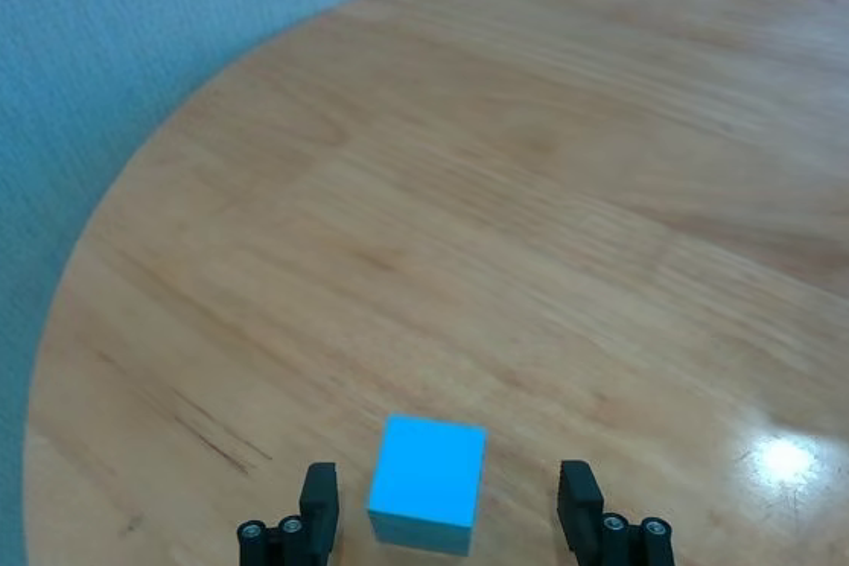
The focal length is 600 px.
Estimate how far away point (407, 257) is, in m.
0.262
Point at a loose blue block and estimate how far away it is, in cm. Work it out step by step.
Pixel: (429, 481)
Endpoints: (415, 548), (435, 420)
Size in pixels = sqrt((435 - 415)^2 + (548 - 420)^2) = 130 px
Physical size ≈ 4.0 cm
Distance = focal length * physical size / size in pixels = 600 * 4.0 / 130 = 18.5 cm
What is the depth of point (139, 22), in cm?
33.5
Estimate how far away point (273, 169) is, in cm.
30.4
